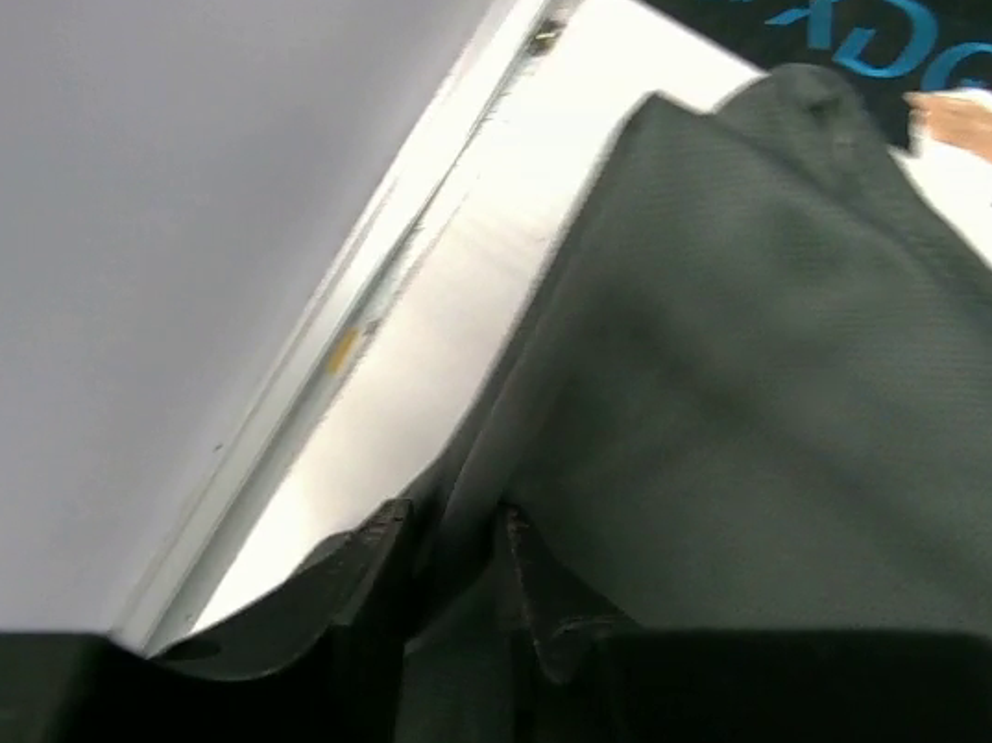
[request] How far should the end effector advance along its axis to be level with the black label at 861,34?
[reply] approximately 7.3 cm
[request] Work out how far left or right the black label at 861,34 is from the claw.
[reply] 8.2 cm right
